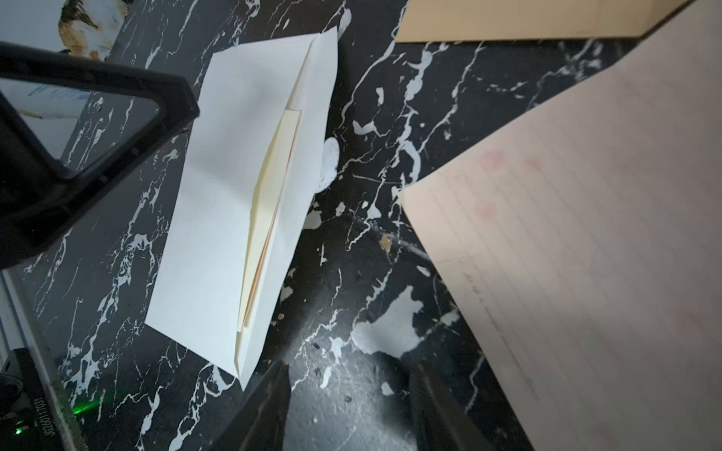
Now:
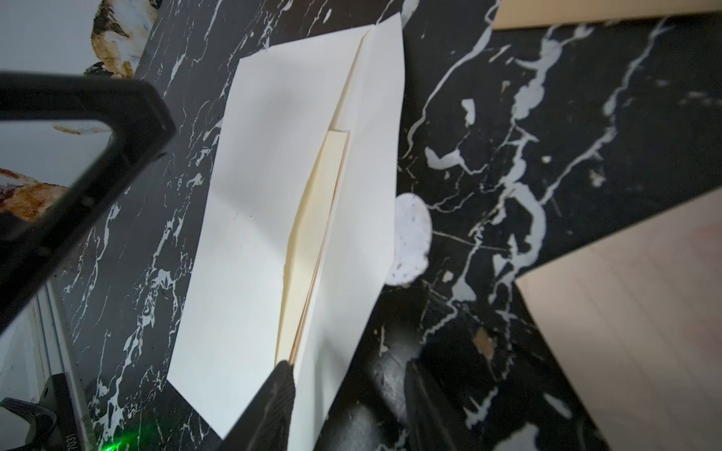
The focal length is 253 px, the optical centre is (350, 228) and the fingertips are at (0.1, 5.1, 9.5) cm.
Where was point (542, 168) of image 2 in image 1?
[419, 130]
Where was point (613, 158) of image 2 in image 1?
[455, 122]
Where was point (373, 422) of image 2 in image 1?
[316, 310]
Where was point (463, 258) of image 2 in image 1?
[374, 191]
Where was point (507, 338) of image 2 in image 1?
[398, 237]
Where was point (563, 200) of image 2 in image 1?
[430, 149]
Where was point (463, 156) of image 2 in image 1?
[376, 125]
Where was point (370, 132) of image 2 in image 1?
[315, 111]
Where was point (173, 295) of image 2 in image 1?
[150, 254]
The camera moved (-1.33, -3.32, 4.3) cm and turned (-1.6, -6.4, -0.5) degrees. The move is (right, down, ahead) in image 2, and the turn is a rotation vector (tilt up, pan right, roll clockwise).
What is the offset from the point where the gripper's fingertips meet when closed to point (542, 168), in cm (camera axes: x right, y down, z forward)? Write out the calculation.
In image 1: (419, 130)
Lens distortion: small
With the camera's turn undone = (419, 130) rotated by (1.6, 6.4, 0.5) degrees = (452, 119)
Shift in x = 452 - 542 = -90 px
Pixels from centre = 452 - 350 = 102 px
Depth = (focal length × move right - pixels from centre × move ahead) / shift = (253 × (-1.33) - 102 × 4.3) / (-90) = (-336.49 - 438.6) / (-90) = -775.09 / (-90) = 8.6 cm
Right of the camera ≈ 6.6 cm
Down from the camera ≈ -1.9 cm
From the fingertips = (right, down, depth) - fingertips = (6.6, -1.9, 8.6) - (0.1, 5.1, 9.5) = (6.5, -7.0, -0.9) cm
Is that point where the fingertips would close? no
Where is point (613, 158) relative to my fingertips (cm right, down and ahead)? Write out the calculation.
In image 1: (455, 122)
Lens distortion: small
With the camera's turn undone = (455, 122) rotated by (1.6, 6.4, 0.5) degrees = (493, 108)
Shift in x = 493 - 613 = -120 px
Pixels from centre = 493 - 350 = 143 px
Depth = (focal length × move right - pixels from centre × move ahead) / shift = (253 × (-1.33) - 143 × 4.3) / (-120) = (-336.49 - 614.9) / (-120) = -951.39 / (-120) = 7.9 cm
Right of the camera ≈ 8.3 cm
Down from the camera ≈ -2.0 cm
From the fingertips = (right, down, depth) - fingertips = (8.3, -2.0, 7.9) - (0.1, 5.1, 9.5) = (8.2, -7.1, -1.6) cm
Is that point where the fingertips would close? no
